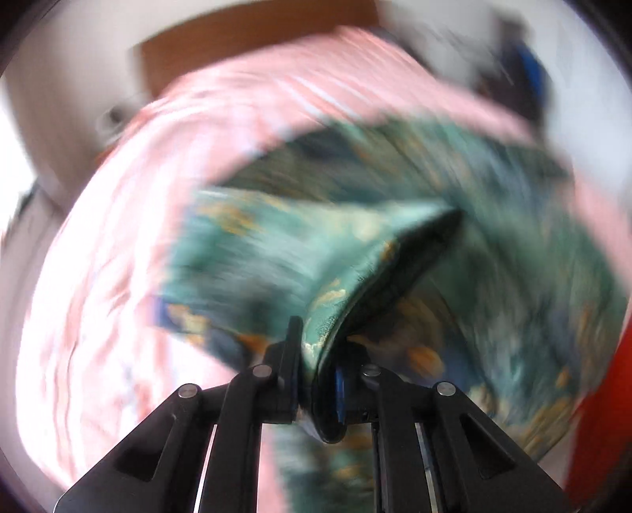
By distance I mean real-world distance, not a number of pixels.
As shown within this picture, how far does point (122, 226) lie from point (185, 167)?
0.638 feet

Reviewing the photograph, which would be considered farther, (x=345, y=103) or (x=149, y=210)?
(x=345, y=103)

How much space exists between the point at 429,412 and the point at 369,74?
1.16 m

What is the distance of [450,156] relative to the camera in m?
0.34

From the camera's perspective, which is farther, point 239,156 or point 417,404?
point 239,156

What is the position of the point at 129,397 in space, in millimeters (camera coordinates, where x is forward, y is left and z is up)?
(192, 222, -160)

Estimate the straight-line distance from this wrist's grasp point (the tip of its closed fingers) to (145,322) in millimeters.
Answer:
249

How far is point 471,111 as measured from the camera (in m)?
0.54

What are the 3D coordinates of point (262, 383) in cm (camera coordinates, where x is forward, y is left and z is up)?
(7.3, 1.8, -4.0)

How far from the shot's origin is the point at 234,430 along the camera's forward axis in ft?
0.17

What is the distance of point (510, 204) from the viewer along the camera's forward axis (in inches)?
10.15

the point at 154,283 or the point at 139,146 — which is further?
the point at 139,146

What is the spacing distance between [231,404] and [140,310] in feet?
0.94

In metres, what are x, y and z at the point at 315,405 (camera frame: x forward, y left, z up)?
(0.082, 0.000, -0.055)

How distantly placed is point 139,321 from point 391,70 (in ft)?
4.38

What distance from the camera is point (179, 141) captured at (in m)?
0.57

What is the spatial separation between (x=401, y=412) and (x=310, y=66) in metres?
1.42

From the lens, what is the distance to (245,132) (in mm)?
529

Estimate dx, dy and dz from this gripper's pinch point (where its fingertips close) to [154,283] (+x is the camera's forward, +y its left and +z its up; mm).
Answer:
(145, 216, 8)

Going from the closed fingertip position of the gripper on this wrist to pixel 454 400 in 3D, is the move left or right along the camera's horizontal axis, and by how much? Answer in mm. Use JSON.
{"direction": "right", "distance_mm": 45}

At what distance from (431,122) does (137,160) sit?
0.85m

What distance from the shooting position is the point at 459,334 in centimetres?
20.5

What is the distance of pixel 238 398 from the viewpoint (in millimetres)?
64

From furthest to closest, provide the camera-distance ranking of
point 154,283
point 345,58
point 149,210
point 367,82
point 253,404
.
1. point 345,58
2. point 367,82
3. point 149,210
4. point 154,283
5. point 253,404

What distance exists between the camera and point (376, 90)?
2.117 feet

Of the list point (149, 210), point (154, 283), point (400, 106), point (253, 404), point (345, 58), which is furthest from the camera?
point (345, 58)

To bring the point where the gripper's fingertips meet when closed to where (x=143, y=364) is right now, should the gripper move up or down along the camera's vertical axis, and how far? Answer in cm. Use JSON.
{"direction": "down", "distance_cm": 8.6}
